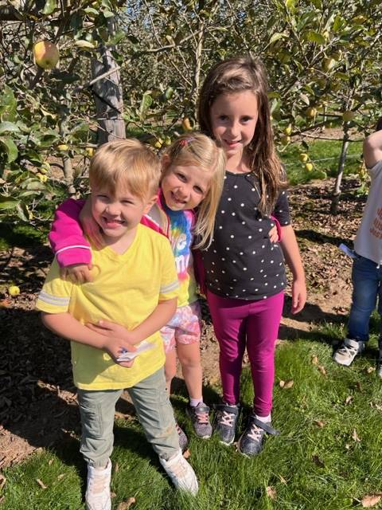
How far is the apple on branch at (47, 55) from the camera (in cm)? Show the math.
Endpoints: (46, 40), (46, 69)
True size: about 11.7 cm
Apparent size = 69 - 40 = 29 px
Focal length: about 440 px
Depth = focal length * true size / apparent size = 440 * 11.7 / 29 = 177.5 cm
